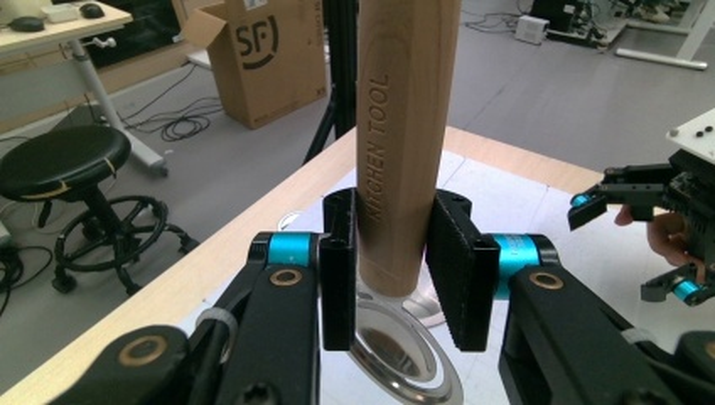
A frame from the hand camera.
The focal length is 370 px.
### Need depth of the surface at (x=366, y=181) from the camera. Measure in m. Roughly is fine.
It's about 0.10 m away.

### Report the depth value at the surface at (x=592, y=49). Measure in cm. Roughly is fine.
It's roughly 252 cm from the lens.

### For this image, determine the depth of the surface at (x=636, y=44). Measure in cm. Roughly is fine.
About 253 cm.

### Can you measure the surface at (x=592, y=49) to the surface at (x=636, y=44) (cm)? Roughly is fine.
I get 31 cm.

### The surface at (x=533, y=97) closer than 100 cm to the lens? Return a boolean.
false

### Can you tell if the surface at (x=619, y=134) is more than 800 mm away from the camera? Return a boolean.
true

